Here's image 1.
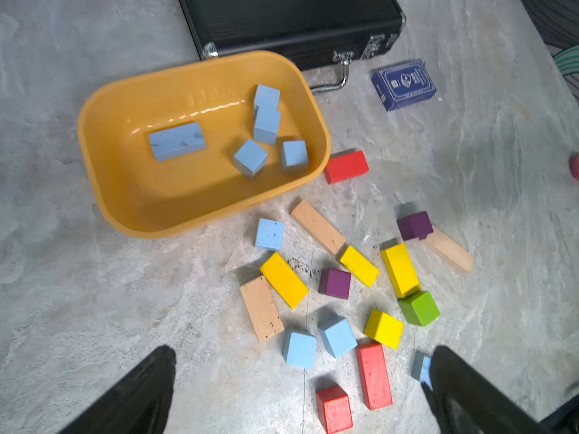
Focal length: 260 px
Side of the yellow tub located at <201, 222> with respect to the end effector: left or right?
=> left
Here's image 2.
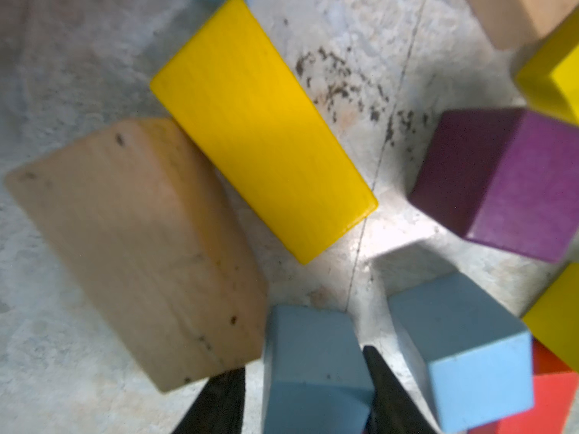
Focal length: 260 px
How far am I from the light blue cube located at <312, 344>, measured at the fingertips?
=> 1.7 cm
